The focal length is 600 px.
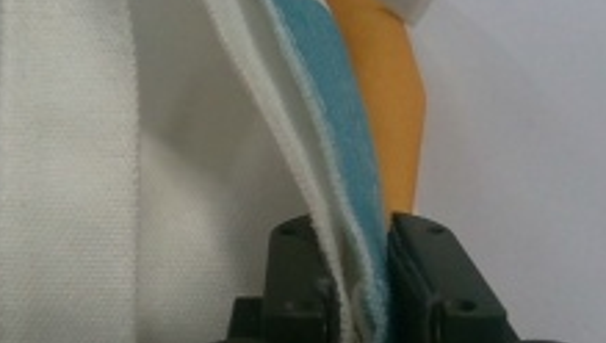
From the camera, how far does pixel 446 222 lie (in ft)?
0.711

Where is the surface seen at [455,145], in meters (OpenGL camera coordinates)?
(0.059, 0.010, -0.234)

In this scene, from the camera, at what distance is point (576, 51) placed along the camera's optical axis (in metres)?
0.261

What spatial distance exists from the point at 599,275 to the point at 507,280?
0.034 meters

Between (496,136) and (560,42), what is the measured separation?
60 millimetres

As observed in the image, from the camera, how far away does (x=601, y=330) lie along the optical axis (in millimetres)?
199

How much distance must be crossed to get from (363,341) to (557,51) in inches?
8.36

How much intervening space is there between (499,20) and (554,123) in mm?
55

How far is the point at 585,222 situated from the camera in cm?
21.9

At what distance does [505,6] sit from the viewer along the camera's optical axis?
272 millimetres

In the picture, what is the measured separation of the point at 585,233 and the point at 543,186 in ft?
0.075

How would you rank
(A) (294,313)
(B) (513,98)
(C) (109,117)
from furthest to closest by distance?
(B) (513,98), (C) (109,117), (A) (294,313)

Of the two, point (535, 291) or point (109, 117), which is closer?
point (109, 117)

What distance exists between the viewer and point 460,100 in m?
0.245

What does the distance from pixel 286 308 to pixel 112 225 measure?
0.112 feet

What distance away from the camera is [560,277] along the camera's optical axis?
0.682 ft

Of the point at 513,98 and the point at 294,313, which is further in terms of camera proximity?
the point at 513,98

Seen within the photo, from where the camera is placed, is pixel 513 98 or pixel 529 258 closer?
pixel 529 258

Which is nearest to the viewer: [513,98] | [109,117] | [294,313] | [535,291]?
[294,313]

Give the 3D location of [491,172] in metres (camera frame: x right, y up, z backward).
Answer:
(0.071, -0.001, -0.228)

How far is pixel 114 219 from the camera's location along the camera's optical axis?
0.094 metres

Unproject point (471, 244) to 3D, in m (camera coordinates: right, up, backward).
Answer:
(0.060, -0.026, -0.213)

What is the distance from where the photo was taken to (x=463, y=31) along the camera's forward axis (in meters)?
0.263
